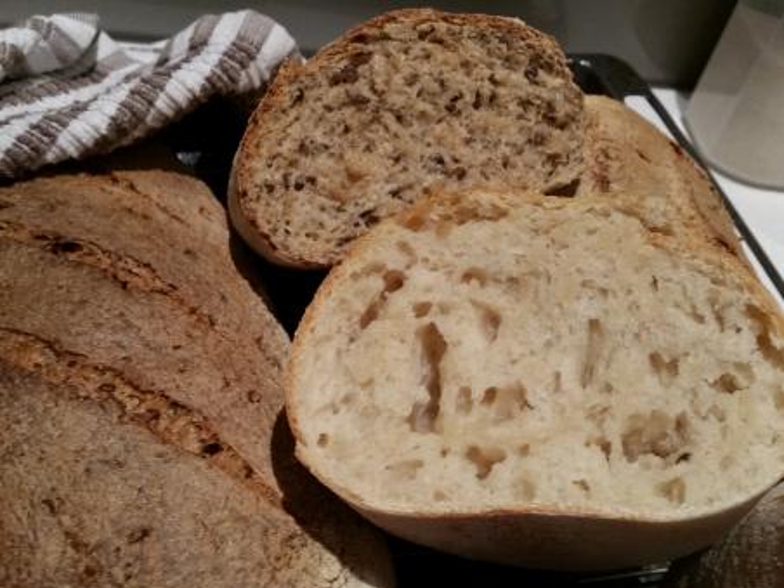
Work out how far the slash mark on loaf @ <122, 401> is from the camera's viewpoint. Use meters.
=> 0.377 m
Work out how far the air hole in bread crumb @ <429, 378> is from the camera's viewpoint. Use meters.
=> 0.398 m
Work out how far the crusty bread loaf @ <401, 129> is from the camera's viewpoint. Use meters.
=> 0.440 m
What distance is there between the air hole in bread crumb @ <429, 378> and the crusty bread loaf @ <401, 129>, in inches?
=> 3.4 in
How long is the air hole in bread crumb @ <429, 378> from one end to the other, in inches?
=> 1.2 in
